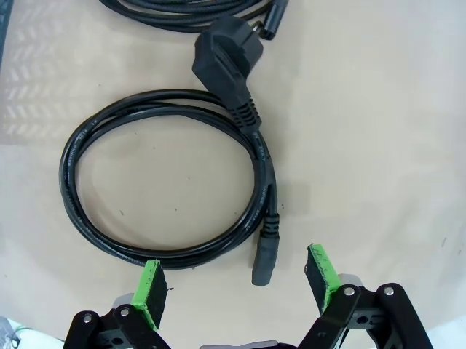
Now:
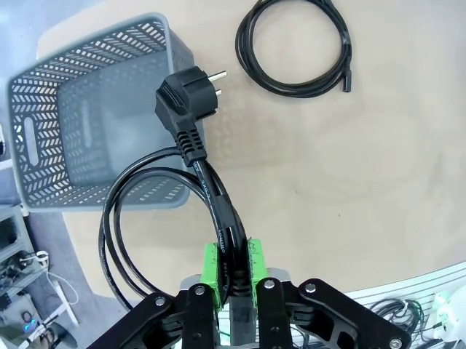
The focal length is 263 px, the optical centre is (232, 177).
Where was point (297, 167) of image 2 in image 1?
[129, 168]
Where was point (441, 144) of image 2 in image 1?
[417, 189]
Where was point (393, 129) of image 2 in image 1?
[346, 141]
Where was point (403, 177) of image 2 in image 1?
[337, 231]
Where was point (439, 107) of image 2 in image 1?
[432, 128]
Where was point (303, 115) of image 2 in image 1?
[164, 64]
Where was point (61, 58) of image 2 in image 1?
out of view
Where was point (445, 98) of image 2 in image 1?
[445, 117]
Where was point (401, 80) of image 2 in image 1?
[386, 56]
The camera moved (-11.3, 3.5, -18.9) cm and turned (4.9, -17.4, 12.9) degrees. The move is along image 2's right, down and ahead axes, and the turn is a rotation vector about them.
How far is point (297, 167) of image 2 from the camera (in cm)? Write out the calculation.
In image 1: (129, 168)
Lens distortion: too large to triangulate
Depth by eye ≈ 38.7 cm
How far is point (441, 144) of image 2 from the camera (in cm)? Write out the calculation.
In image 1: (417, 189)
Lens distortion: too large to triangulate
Depth by eye ≈ 33.9 cm
